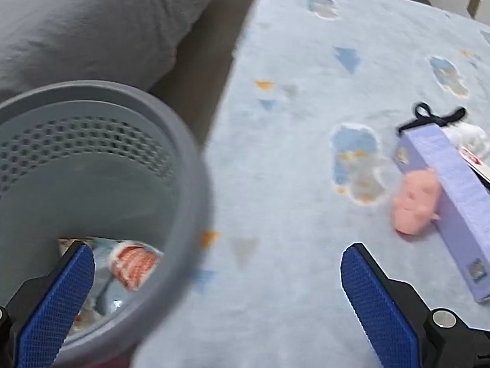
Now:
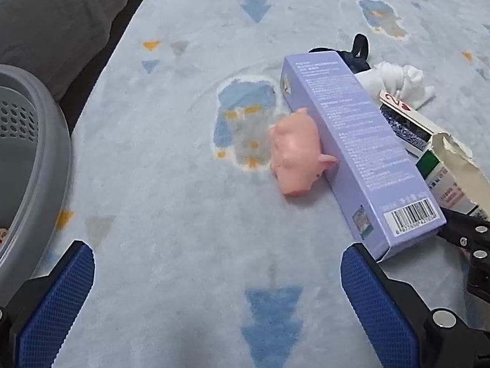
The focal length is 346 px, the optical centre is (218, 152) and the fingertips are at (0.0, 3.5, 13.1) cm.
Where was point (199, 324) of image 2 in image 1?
[334, 331]
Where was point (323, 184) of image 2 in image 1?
[432, 227]
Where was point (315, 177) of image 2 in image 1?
[428, 222]
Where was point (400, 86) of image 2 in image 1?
[473, 142]
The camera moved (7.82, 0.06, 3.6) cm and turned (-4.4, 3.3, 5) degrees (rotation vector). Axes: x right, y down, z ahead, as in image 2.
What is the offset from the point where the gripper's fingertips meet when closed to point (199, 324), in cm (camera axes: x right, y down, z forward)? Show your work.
Match in image 1: (334, 331)
Lens distortion: too large to triangulate
Estimated depth ≈ 16.0 cm
Right of the camera ≈ -1.0 cm
Down from the camera ≈ 8.7 cm
From the fingertips = (right, down, depth) − fingertips = (-1.0, 8.7, 16.0) − (0.0, 3.5, 13.1) = (-1.0, 5.2, 2.9) cm
Is that point where the fingertips would close? no
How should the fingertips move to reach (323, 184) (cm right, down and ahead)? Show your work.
Match in image 1: (432, 227)
Lens distortion: too large to triangulate
Estimated depth ≈ 21.0 cm
Right of the camera = (x − centre x) × depth / focal length = (323 − 218) × 21.0 / 346 = 6.4 cm
Down from the camera = (y − centre y) × depth / focal length = (184 − 152) × 21.0 / 346 = 1.9 cm
From the fingertips = (right, down, depth) − fingertips = (6.4, 1.9, 21.0) − (0.0, 3.5, 13.1) = (6.4, -1.6, 7.9) cm
Is that point where the fingertips would close? no
